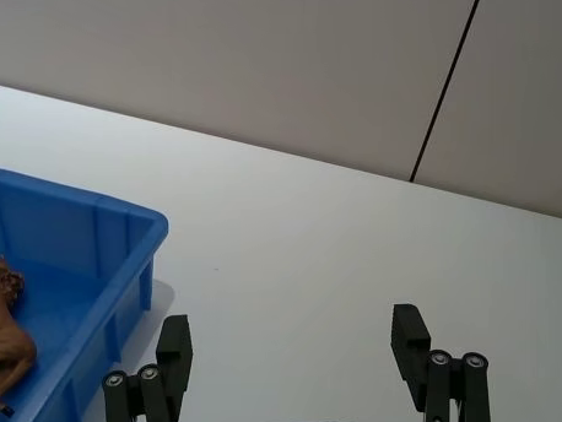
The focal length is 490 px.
Q1. which of the point at (263, 373) and the point at (168, 328) does the camera see from farther away
A1. point at (263, 373)

Q2. how far apart the point at (206, 375) and the point at (168, 328)
In millimetres, please. Digits only.
A2. 167

Q3. Give me the depth of the point at (98, 11). In millimetres, please. Digits only.
A3. 522

Q4. Guess how far the point at (71, 161) is from the lens. In millimetres, please. Digits only.
A4. 481

Q5. Find the depth of the point at (206, 375). In millimetres, please. Digits only.
A5. 319

Q6. Measured from the camera, is the point at (522, 356) farther than the point at (479, 264)?
A6. No.

